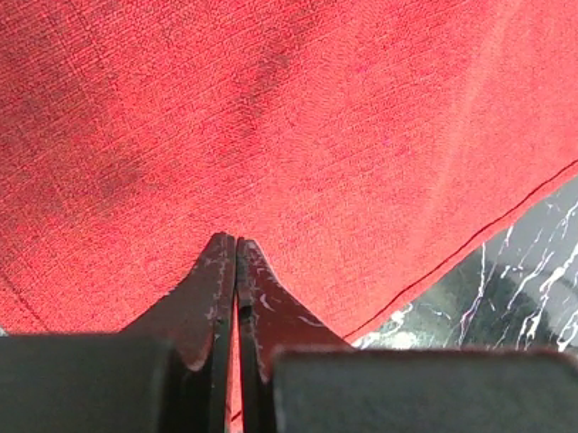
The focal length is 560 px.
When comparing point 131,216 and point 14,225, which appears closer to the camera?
point 14,225

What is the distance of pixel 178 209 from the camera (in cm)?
17.5

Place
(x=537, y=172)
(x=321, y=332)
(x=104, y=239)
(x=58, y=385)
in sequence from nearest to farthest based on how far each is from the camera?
(x=58, y=385)
(x=321, y=332)
(x=104, y=239)
(x=537, y=172)

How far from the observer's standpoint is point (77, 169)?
0.490ft

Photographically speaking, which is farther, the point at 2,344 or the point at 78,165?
the point at 78,165

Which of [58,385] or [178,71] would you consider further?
[178,71]

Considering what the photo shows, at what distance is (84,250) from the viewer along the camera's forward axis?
16.3cm

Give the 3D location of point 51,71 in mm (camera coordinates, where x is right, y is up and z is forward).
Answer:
(-59, 36, 132)

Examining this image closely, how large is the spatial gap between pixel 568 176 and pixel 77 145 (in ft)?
0.857

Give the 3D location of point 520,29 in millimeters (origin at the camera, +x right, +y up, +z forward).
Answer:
(94, 77, 227)

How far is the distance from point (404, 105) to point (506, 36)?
58 mm

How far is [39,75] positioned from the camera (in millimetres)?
131

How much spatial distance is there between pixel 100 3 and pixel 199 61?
0.033 meters

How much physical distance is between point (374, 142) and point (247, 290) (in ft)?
0.383

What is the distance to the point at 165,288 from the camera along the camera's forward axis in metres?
0.188

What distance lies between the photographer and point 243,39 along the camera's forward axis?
0.517 ft

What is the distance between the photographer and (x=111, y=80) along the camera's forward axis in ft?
0.465

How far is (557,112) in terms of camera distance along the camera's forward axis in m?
0.271

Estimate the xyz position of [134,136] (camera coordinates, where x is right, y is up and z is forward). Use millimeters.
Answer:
(-44, 23, 154)

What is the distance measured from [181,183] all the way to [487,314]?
0.229m

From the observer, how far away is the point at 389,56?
0.191 meters

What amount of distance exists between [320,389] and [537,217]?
1.014 feet

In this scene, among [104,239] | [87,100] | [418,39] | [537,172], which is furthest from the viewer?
[537,172]
